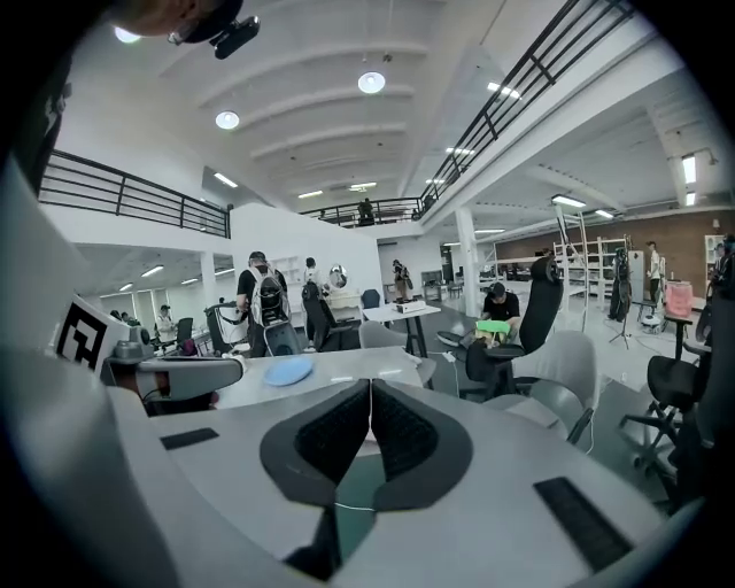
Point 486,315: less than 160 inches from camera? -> yes
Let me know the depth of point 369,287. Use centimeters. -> approximately 431.1 centimeters
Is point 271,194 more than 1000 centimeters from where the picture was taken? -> no
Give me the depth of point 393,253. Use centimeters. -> approximately 655.2 centimeters
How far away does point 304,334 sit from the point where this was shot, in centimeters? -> approximately 389.3 centimeters
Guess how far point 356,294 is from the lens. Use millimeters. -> approximately 4007 millimeters
